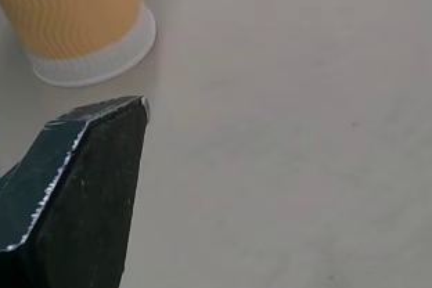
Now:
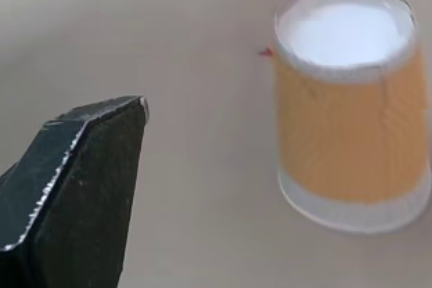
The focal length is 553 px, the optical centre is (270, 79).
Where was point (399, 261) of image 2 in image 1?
[385, 177]
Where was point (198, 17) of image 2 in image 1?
out of view
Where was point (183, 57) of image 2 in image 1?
out of view
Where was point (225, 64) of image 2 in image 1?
out of view
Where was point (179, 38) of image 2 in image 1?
out of view
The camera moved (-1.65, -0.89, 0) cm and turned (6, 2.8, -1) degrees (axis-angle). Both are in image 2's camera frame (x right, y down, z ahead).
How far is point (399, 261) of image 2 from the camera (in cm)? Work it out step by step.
Match in image 1: (385, 177)
Lens distortion: small
Without the rotation = (385, 177) rotated by (-6, -2.8, 1) degrees = (357, 239)
Shift in x = 357 - 399 = -42 px
Pixels from centre = 357 - 270 = 87 px
Depth = (focal length × move right - pixels from centre × move ahead) / shift = (553 × (-1.65) - 87 × 0) / (-42) = (-912.45 - 0) / (-42) = -912.45 / (-42) = 21.7 cm
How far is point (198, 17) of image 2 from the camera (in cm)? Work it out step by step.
Match in image 1: out of view, so can't triangulate
Estimated depth ≈ 36.5 cm
